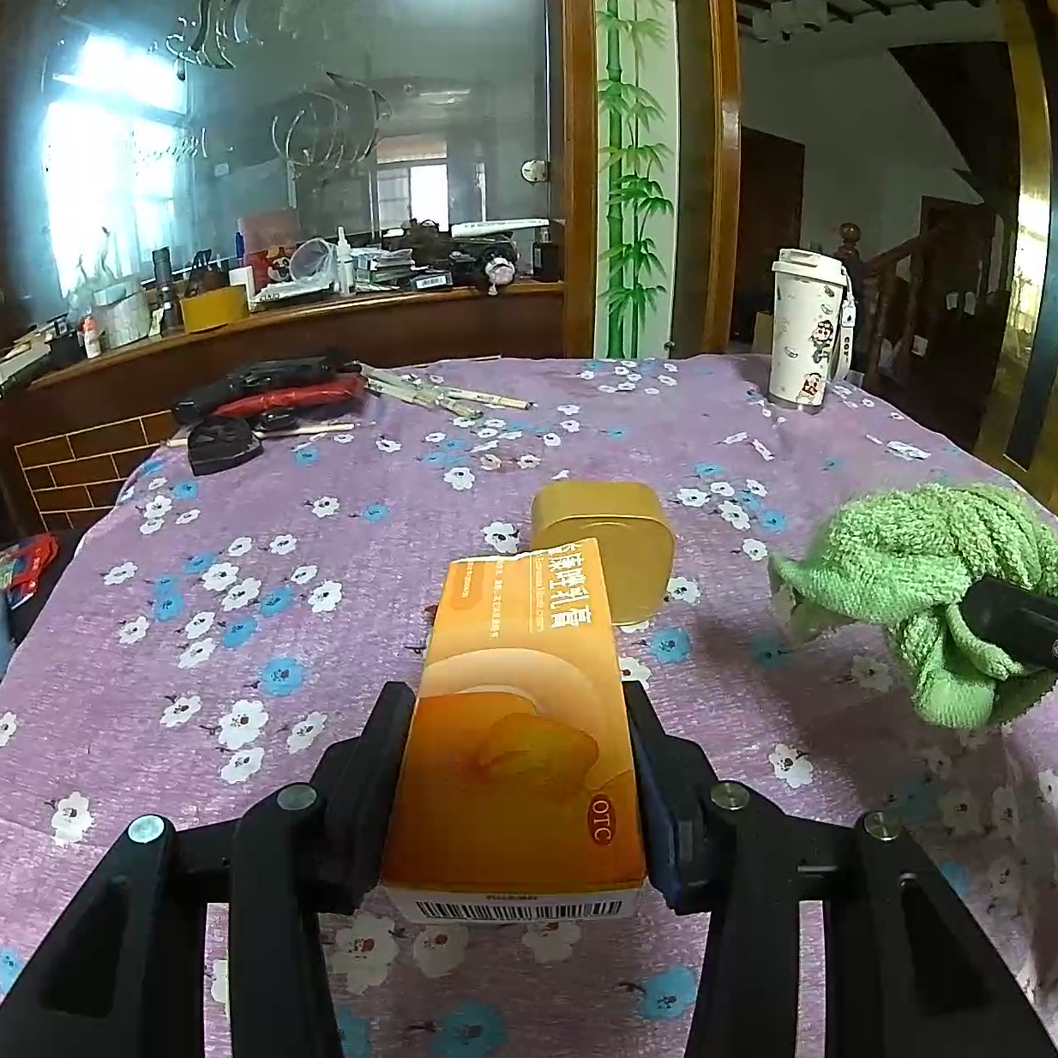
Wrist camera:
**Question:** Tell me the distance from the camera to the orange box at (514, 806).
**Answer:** 88 millimeters.

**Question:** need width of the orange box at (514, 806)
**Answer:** 45 millimeters.

